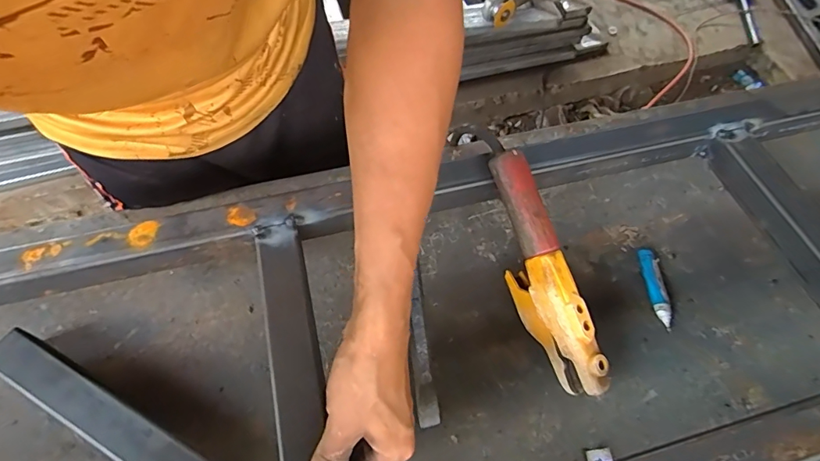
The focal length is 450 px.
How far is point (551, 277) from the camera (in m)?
0.444
